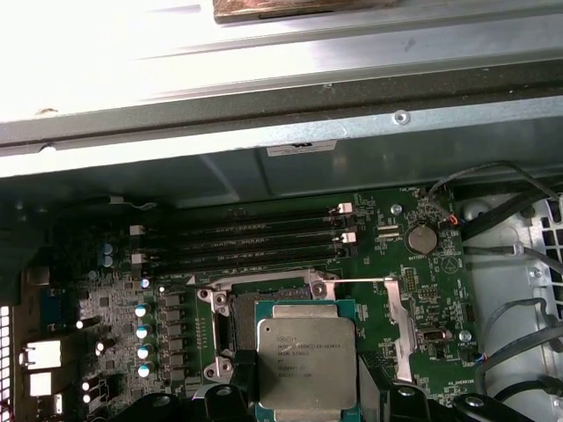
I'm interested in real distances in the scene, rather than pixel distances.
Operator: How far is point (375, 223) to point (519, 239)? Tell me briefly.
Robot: approx 11.4 centimeters
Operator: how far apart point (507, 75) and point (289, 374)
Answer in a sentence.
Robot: The distance is about 13.3 centimeters.
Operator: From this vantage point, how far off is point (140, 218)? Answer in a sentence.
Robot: The depth is 25.8 centimeters.
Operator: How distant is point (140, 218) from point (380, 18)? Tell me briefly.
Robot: approx 25.6 centimeters
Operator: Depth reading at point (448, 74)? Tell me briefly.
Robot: Roughly 11.0 centimeters from the viewpoint.
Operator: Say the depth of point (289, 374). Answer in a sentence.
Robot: The depth is 14.2 centimeters.
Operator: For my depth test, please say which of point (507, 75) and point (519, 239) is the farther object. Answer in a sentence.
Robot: Point (519, 239) is more distant.
